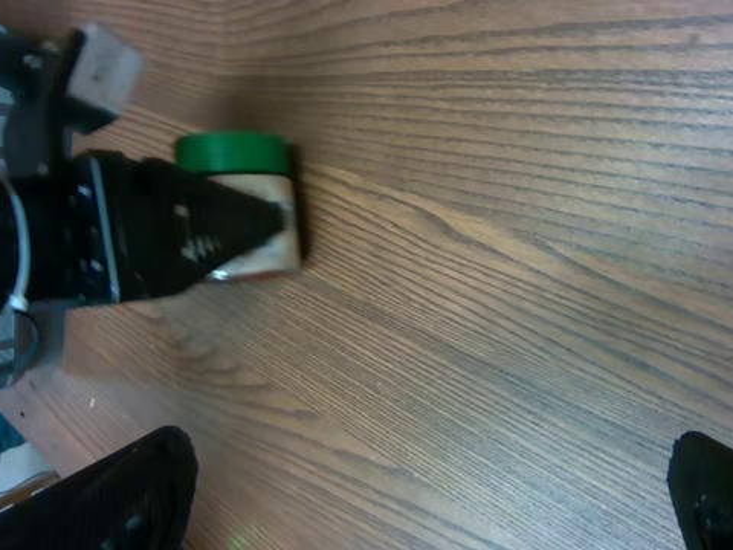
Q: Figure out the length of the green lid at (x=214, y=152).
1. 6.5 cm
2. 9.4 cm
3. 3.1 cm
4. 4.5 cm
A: 1
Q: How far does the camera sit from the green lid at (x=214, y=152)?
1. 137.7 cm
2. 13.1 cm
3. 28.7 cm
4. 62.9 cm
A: 3
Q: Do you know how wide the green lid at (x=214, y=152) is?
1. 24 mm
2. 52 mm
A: 1
